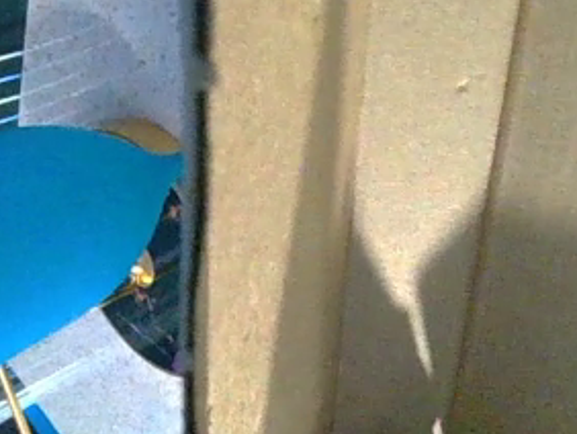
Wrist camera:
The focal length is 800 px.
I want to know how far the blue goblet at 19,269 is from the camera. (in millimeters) 258 mm
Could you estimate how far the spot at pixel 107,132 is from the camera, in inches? 17 in
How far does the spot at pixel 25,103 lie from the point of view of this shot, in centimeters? 53 cm
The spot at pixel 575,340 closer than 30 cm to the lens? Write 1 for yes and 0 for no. 1
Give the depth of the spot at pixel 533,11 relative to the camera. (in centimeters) 22 cm
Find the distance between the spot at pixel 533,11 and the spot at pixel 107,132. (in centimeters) 27 cm
